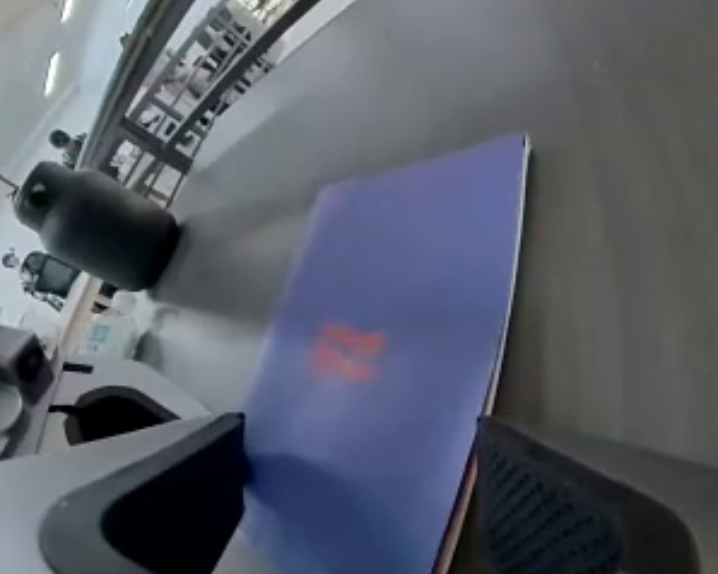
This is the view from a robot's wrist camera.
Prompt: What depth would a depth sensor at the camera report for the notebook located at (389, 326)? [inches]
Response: 6.7

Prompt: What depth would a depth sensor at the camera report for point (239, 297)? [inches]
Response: 11.7

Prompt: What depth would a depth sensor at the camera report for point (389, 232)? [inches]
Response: 7.7

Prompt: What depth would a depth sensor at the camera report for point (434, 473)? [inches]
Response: 5.0

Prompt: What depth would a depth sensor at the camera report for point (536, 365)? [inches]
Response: 4.8

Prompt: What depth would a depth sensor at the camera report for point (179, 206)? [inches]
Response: 23.0

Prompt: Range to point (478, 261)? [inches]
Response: 5.9

